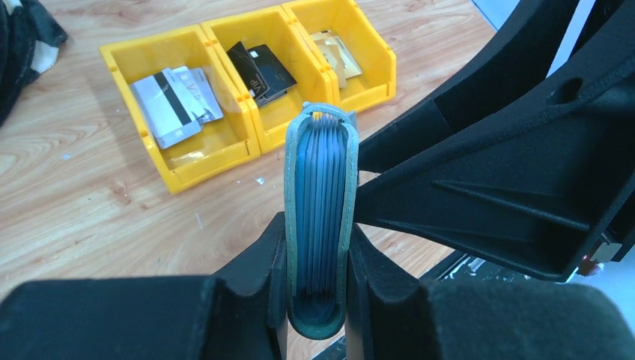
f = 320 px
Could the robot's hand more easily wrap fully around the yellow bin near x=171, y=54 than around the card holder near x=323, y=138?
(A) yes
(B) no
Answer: B
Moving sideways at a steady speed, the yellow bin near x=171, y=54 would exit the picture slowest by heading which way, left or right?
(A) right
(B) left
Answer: A
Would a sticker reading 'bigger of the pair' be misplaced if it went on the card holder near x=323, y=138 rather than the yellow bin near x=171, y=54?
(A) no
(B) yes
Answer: B
